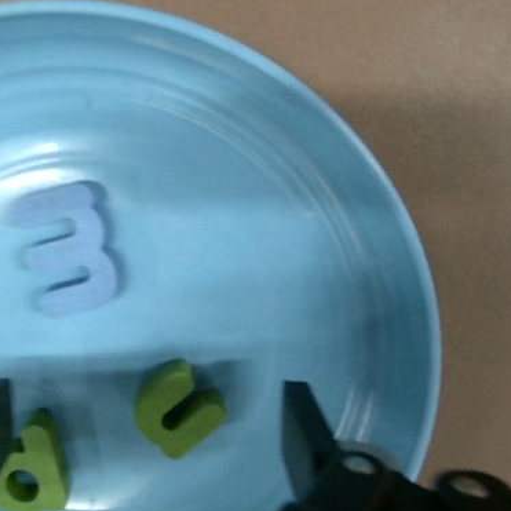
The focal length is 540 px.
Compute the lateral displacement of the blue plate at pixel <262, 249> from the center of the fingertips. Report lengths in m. Should be 0.03 m right.
